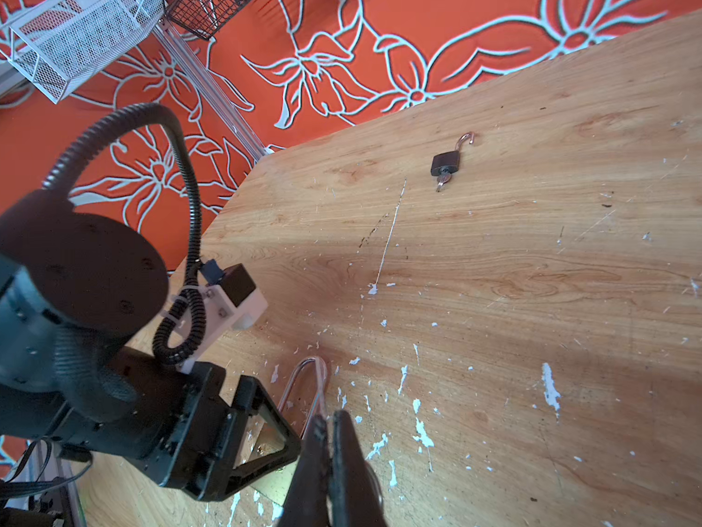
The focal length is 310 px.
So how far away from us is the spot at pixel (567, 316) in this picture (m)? Close to 0.235m.
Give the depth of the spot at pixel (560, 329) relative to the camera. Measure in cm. I'd estimate 23.2cm.
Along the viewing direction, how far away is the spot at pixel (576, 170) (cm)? Close to 30.3cm.
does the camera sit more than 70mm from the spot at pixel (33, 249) Yes
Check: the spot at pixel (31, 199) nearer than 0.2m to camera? Yes
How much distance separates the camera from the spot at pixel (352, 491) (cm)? About 6.6cm from the camera.
